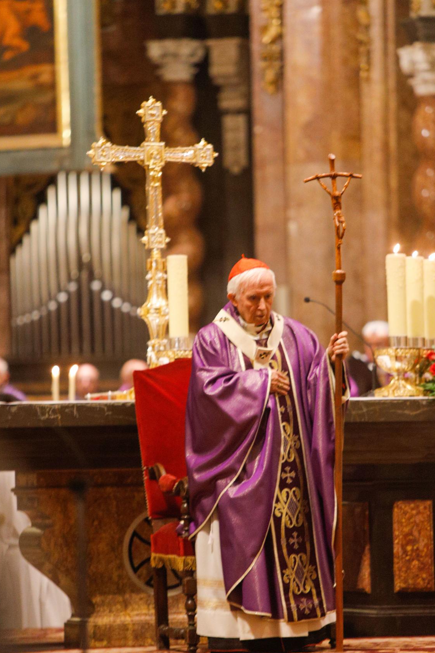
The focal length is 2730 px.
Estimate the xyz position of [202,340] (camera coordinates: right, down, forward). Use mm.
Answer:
(-61, 55, 11125)

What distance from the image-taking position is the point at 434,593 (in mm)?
12070

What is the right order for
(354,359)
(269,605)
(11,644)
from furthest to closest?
1. (354,359)
2. (269,605)
3. (11,644)

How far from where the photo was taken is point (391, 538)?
1207 centimetres

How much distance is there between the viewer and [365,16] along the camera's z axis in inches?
769

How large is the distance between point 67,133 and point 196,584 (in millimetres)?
6330

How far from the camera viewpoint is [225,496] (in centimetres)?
1067

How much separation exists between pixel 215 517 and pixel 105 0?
12.0 metres

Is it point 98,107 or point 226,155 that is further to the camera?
point 226,155

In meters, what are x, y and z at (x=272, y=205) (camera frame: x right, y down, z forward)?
(0.40, -0.89, 20.05)

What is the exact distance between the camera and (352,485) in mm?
12269

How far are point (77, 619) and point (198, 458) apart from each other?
1627mm

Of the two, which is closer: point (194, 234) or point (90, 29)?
point (90, 29)

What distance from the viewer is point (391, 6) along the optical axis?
780 inches

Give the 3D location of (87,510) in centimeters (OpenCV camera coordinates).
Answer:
(-60, 85, 1251)

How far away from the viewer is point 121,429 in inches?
476

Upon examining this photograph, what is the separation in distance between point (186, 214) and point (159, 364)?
9251 mm

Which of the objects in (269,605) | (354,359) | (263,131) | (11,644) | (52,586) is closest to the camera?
(11,644)

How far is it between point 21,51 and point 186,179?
3.74 m

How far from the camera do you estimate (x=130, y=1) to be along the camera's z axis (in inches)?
880

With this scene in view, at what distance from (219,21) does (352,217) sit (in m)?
2.93

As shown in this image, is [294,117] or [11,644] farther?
[294,117]

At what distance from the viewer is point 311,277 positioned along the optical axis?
60.7ft
